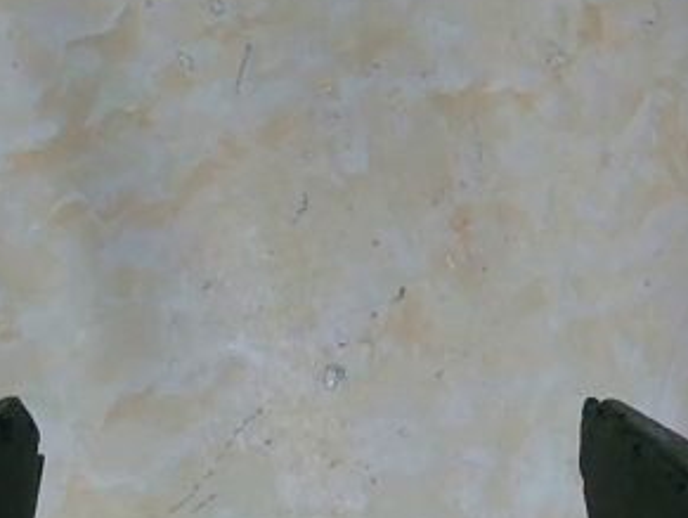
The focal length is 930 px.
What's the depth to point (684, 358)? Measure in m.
0.439

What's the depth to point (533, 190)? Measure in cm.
40.1

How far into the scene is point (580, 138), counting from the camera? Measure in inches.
16.3

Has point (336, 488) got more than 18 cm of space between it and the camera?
yes

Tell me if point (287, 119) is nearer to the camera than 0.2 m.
no

